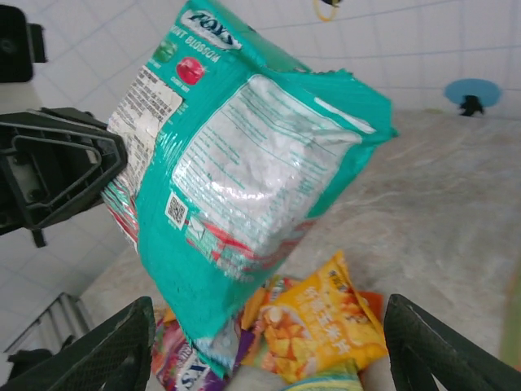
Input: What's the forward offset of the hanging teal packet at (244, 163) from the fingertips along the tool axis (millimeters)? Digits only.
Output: 40
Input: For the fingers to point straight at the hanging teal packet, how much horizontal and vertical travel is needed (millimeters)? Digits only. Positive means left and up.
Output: +9, +32
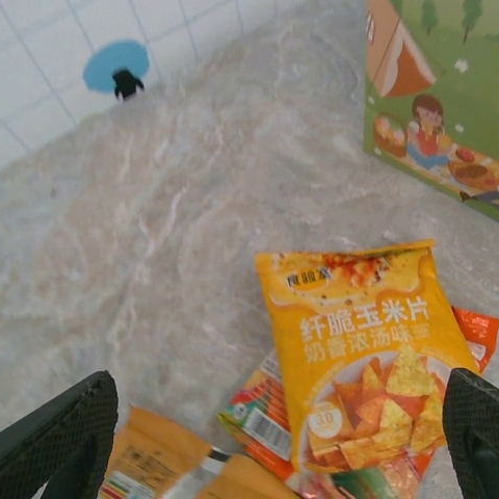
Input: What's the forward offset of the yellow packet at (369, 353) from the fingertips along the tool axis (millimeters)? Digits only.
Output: 129
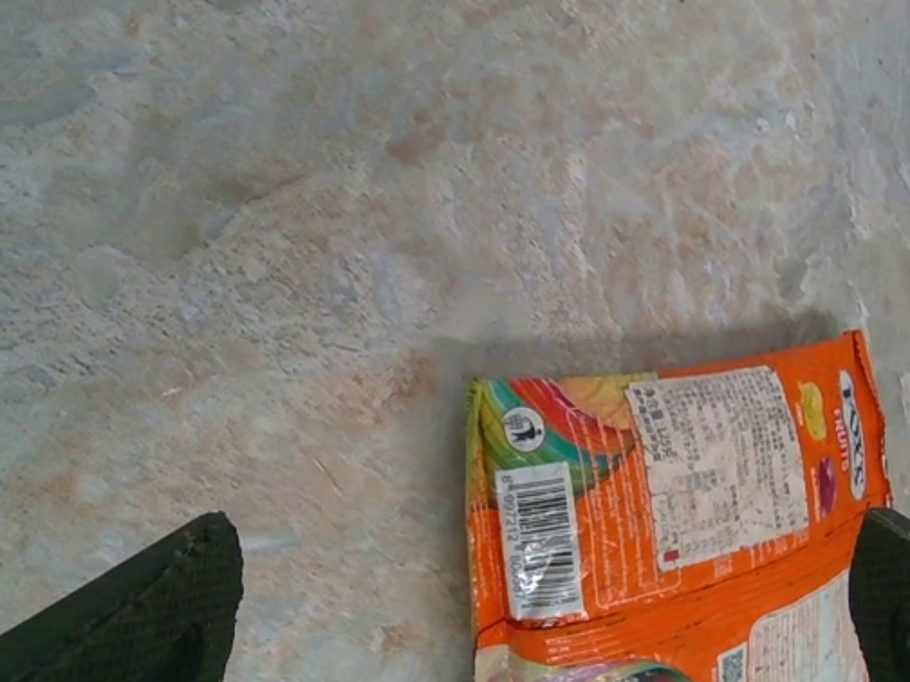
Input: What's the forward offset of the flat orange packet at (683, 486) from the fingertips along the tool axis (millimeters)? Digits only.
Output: 73
